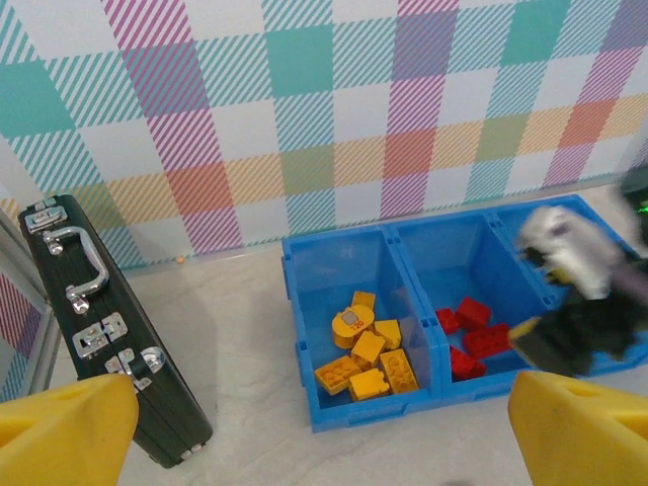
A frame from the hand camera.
How much distance separates the camera from the black latched case at <101, 334>? -> 336 millimeters
What is the range offset of point <458, 129> behind point <619, 354>? -> 343 millimeters
Let me know the depth of point <555, 458>. -> 77 millimeters
